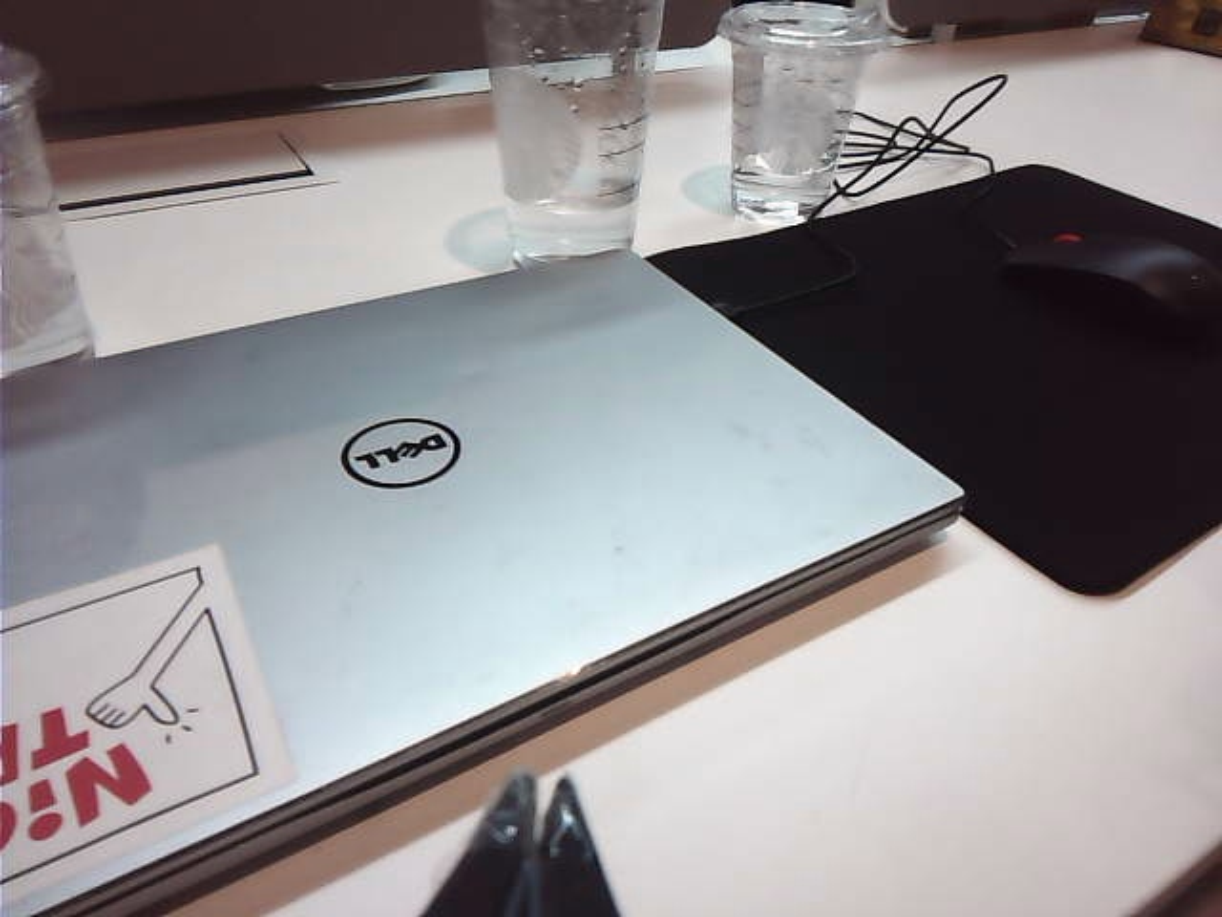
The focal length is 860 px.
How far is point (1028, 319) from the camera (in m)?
0.441
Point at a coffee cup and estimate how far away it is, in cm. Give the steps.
Position in the image: (569, 125)
Edges: (495, 131), (644, 131)
Apparent size = 644 - 495 = 149 px
Real size: about 7.4 cm
Distance from the camera = focal length * real size / apparent size = 860 * 7.4 / 149 = 42.7 cm
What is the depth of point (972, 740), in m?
0.245
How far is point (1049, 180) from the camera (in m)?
0.616
